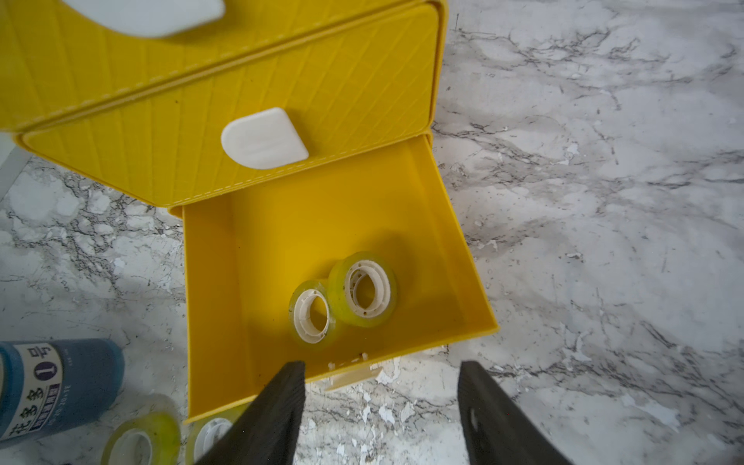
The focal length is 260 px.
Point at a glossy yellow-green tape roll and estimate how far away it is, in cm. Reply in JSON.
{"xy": [365, 264], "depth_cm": 18.2}
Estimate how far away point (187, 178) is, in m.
0.151
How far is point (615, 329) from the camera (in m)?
0.187
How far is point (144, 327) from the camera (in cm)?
23.4
